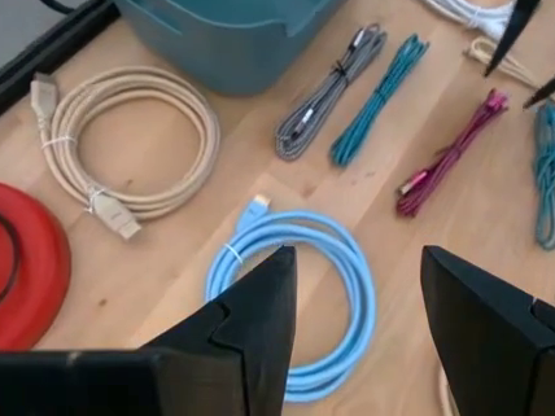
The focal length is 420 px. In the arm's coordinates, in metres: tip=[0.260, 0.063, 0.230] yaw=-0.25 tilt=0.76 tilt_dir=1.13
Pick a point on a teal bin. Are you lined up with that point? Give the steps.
Teal bin: at (227, 8)
Going straight down, the gripper lands at: (279, 328)
Gap right in the image ≈ -0.063 m
Gap up in the image ≈ 0.304 m
Image right, in the arm's axes = (cos(yaw), sin(yaw)) = (cos(-0.25), sin(-0.25)) = (0.969, -0.247)
Image up, in the arm's axes = (-sin(yaw), cos(yaw)) = (0.247, 0.969)
Move = gap right × image right + gap up × image up = -0.063 × (0.969, -0.247) + 0.304 × (0.247, 0.969) = (0.014, 0.310) m
Target = tip + move = (0.260, 0.063) + (0.014, 0.310) = (0.274, 0.373) m
Distance to move = √(0.014² + 0.310²) = 0.310 m
Lined up (within 0.02 m)? 0.310 ≥ 0.02, so no
